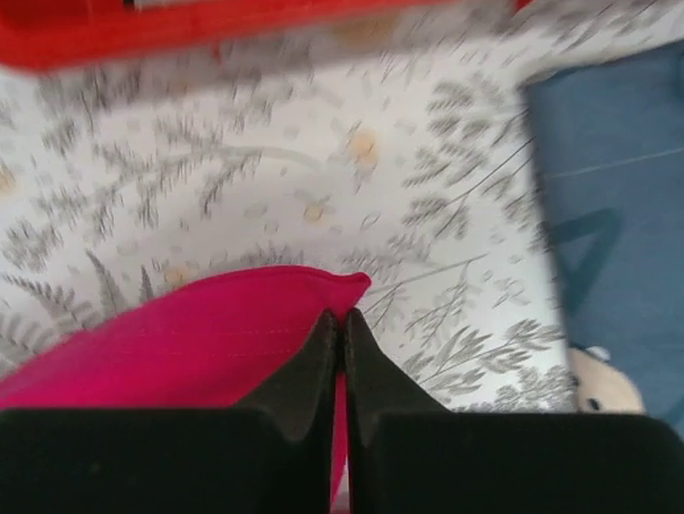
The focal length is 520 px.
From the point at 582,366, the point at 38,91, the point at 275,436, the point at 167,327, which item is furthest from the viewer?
the point at 582,366

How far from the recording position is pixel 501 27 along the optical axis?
259 millimetres

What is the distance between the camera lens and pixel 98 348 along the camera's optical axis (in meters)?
0.224

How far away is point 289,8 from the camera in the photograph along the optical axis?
17.7 centimetres

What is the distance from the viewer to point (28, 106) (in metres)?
0.247

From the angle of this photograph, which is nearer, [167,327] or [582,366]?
[167,327]

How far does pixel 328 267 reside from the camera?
0.270m

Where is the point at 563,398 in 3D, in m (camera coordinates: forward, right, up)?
(0.292, 0.125, -0.080)

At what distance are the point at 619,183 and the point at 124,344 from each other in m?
0.236

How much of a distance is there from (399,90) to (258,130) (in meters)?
0.074

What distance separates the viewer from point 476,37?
0.850 ft

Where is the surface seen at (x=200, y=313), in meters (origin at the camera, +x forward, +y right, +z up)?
(0.193, -0.053, -0.021)

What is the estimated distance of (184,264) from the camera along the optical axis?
0.264 meters

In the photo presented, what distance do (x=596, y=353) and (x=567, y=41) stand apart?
0.528 ft

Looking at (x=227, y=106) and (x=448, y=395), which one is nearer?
(x=227, y=106)

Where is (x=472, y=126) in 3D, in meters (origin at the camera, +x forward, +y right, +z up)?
(0.265, 0.067, 0.067)

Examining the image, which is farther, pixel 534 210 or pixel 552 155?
pixel 534 210

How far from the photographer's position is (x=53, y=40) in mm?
170

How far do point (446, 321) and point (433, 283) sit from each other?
23 millimetres

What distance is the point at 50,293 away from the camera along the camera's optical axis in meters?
0.261

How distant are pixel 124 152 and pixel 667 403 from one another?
0.995ft

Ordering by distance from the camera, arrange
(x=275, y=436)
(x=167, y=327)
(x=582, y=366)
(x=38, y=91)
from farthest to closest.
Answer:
(x=582, y=366), (x=38, y=91), (x=167, y=327), (x=275, y=436)

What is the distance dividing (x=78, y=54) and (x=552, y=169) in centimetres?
20.9
